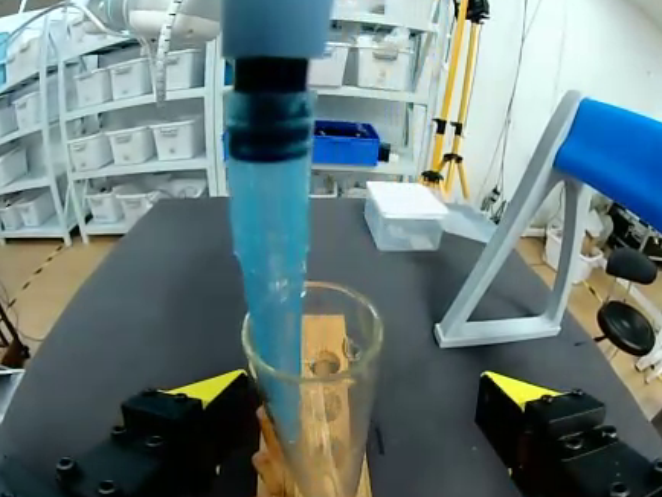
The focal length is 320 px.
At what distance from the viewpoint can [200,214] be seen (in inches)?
22.49

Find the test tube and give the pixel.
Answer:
(316,412)

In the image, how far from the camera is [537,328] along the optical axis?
1.015ft

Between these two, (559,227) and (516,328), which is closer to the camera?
(516,328)

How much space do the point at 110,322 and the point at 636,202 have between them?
498mm

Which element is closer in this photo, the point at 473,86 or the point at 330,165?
the point at 330,165

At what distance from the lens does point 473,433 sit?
217 millimetres

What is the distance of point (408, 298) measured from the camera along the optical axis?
379mm

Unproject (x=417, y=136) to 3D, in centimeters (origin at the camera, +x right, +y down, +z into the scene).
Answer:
(56.0, -75.7, 200.9)

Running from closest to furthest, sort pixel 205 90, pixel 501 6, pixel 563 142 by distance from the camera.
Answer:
pixel 563 142 < pixel 205 90 < pixel 501 6

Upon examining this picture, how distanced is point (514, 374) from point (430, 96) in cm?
160.8

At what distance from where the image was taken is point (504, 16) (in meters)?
1.666

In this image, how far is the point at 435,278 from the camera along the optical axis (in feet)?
1.373

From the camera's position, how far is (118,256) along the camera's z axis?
43.2 centimetres

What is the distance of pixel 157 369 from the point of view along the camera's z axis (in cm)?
26.6

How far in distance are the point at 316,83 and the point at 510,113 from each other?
1540mm

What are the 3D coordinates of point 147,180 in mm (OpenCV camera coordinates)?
(-1284, -477, 1942)

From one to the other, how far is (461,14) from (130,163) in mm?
2038
